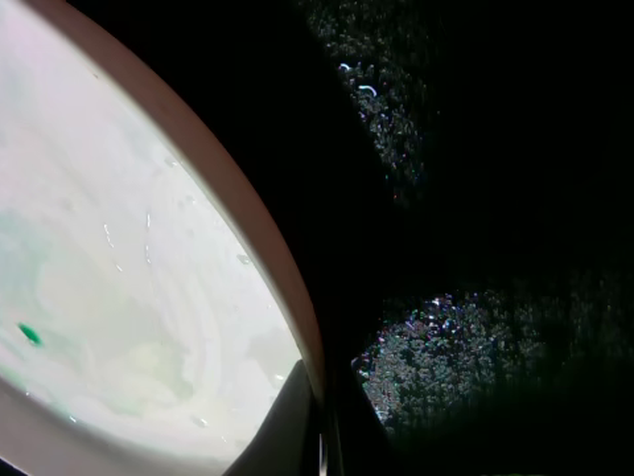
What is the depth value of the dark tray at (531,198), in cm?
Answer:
7.0 centimetres.
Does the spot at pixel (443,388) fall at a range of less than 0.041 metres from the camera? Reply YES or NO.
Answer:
NO.
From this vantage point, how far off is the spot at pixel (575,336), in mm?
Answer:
79 millimetres.
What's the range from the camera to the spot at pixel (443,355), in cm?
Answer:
9.2 centimetres.
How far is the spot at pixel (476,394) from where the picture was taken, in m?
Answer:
0.094 metres.
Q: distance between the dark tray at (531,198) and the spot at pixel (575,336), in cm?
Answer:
2.9 centimetres.
